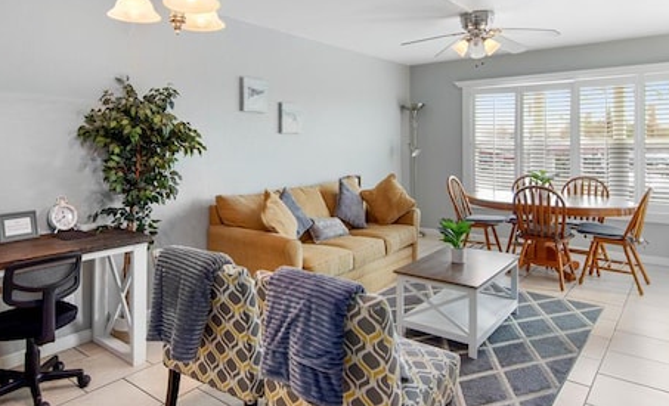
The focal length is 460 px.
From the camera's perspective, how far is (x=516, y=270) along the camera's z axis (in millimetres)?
3850

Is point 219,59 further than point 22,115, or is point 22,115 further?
point 219,59

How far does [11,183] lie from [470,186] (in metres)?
5.48

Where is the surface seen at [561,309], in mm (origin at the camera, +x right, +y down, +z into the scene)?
(1858, 864, 4047)

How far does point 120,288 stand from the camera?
3041mm

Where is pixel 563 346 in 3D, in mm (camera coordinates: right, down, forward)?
(1541, 964, 3356)

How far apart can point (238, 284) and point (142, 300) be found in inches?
50.1

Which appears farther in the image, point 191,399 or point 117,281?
point 117,281

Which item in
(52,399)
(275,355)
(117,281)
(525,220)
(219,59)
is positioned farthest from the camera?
(525,220)

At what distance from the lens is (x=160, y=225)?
139 inches

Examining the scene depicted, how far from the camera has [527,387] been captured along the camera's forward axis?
2.79m

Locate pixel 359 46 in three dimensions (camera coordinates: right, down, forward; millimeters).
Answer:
(288, -1871, 5394)

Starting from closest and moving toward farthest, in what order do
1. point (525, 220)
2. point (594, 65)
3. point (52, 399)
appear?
point (52, 399) → point (525, 220) → point (594, 65)

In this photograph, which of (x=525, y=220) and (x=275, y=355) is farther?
(x=525, y=220)

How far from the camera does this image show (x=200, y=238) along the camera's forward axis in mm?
3892

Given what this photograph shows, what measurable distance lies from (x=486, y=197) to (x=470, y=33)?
2100 mm

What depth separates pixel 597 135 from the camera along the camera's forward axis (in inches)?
223

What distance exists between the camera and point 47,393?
2.52 metres

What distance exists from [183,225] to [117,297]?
0.75 metres

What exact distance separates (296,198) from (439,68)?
339cm

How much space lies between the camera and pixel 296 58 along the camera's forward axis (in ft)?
15.7

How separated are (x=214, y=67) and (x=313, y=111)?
58.0 inches

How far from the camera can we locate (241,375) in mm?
2035
